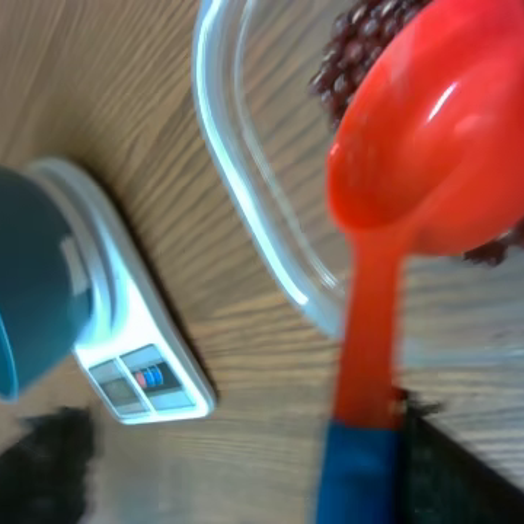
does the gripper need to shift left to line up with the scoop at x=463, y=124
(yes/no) no
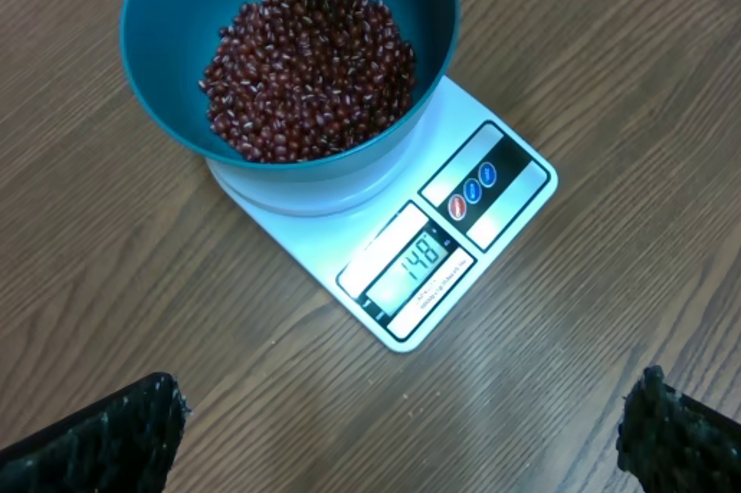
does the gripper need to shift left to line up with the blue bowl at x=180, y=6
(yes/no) yes
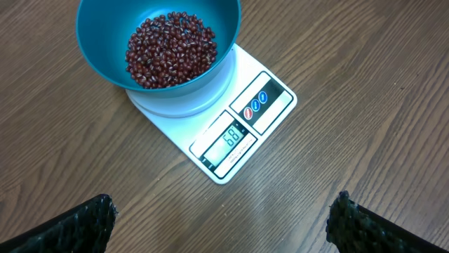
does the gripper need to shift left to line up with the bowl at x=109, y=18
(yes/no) yes
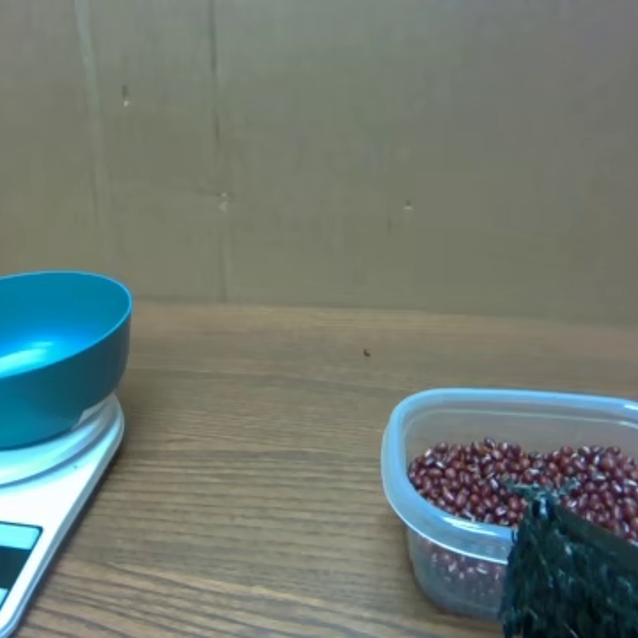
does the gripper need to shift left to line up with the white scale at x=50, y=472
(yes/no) yes
